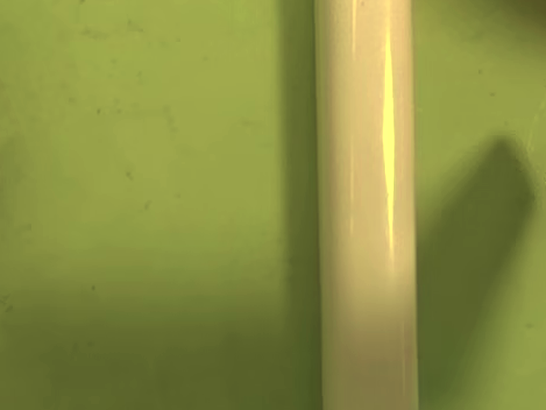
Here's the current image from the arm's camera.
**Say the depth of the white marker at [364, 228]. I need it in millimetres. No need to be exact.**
123 mm

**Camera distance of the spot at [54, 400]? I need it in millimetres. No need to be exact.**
138 mm

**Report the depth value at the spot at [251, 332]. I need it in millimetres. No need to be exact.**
138 mm

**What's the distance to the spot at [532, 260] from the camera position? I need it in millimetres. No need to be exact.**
140 mm

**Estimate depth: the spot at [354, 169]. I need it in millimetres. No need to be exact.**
122 mm

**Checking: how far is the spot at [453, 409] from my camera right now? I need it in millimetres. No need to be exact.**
142 mm

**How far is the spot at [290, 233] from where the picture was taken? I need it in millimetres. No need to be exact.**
137 mm

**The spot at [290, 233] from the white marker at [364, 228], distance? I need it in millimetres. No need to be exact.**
18 mm

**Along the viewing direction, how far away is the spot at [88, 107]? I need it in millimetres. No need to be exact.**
132 mm

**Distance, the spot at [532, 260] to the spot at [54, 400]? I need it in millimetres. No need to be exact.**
91 mm

